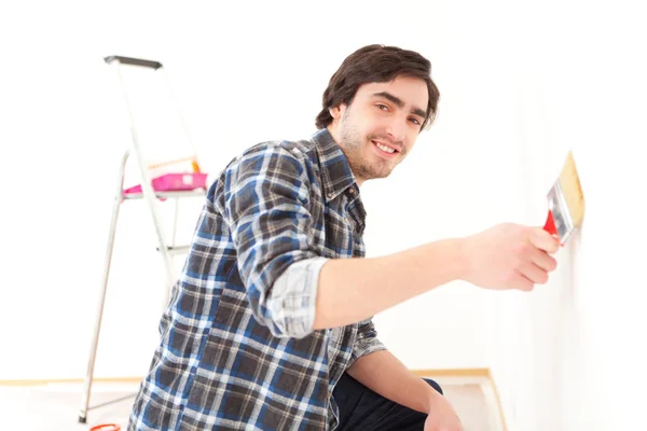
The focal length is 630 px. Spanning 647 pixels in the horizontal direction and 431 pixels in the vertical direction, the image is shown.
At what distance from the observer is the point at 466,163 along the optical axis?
259 cm

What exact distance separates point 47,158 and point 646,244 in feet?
8.80

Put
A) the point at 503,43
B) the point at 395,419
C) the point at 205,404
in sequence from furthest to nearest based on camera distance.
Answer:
the point at 503,43
the point at 395,419
the point at 205,404

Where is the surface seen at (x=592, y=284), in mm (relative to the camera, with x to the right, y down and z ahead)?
(326, 84, 767)

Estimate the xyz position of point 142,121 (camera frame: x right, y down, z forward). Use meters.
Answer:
(-0.78, -0.41, 2.74)

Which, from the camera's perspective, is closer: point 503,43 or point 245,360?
point 245,360

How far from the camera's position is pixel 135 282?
277 centimetres

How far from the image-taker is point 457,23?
8.36ft

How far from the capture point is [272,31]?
2.68 meters

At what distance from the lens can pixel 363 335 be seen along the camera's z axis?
150cm

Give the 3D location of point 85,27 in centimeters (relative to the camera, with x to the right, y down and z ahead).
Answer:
(-103, -82, 274)

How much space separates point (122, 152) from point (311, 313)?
2.16 metres

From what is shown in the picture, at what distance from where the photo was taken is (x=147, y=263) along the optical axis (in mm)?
2766

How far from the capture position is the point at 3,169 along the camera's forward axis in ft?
9.14

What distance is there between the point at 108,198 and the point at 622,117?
2485mm

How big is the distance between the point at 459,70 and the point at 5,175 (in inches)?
79.0

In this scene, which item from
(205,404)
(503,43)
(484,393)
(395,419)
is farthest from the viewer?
(484,393)

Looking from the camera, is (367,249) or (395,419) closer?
(395,419)

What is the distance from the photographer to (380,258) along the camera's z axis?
81 centimetres

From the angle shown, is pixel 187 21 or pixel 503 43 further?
pixel 187 21

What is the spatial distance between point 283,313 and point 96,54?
231 cm

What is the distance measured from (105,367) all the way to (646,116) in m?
2.68

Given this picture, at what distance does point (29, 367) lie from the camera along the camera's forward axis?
9.29ft
